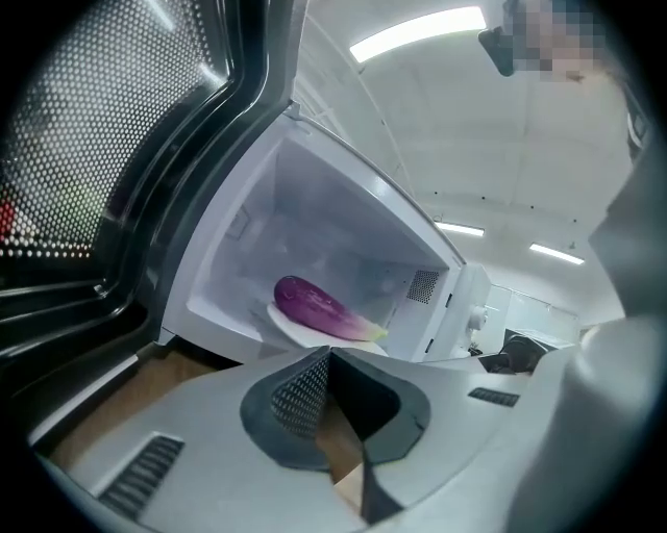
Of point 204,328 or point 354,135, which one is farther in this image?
point 354,135

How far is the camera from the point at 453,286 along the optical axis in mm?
217

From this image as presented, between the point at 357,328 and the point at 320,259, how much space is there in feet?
0.850

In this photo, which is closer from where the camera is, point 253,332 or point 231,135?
point 231,135

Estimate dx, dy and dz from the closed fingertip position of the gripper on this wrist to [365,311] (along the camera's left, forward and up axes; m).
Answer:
(-0.061, 0.223, -0.046)

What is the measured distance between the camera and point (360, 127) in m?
2.055

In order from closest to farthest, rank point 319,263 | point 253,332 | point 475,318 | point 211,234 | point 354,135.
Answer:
point 211,234 → point 253,332 → point 475,318 → point 319,263 → point 354,135

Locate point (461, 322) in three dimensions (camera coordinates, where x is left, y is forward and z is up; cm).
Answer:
(-19.8, 19.7, -8.7)

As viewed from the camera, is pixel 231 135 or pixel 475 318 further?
pixel 475 318

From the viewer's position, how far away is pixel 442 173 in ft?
8.132

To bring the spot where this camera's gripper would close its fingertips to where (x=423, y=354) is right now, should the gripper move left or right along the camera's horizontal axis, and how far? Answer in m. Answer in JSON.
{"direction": "right", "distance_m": 0.133}

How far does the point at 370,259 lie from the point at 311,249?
0.505ft

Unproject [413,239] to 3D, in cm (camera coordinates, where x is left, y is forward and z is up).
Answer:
(-10.4, 19.2, 3.5)

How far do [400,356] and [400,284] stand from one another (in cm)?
12.9

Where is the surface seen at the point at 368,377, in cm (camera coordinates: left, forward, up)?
(-1.7, 6.5, -5.3)

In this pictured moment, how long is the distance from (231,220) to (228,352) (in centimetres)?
12.0

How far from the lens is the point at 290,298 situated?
0.495ft

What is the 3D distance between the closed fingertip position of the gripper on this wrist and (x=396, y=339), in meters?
0.170

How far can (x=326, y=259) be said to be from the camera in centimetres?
40.9

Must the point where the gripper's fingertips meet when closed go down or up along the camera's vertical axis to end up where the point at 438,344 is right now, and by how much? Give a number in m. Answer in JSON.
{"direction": "down", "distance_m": 0.069}

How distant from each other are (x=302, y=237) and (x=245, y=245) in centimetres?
13.5

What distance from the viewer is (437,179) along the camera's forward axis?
2.682m

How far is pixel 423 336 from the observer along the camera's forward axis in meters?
0.203

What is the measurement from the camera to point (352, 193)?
16.3cm

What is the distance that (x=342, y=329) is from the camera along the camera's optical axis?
161 millimetres

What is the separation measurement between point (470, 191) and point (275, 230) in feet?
12.682

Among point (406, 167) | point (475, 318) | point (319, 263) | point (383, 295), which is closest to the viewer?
point (475, 318)
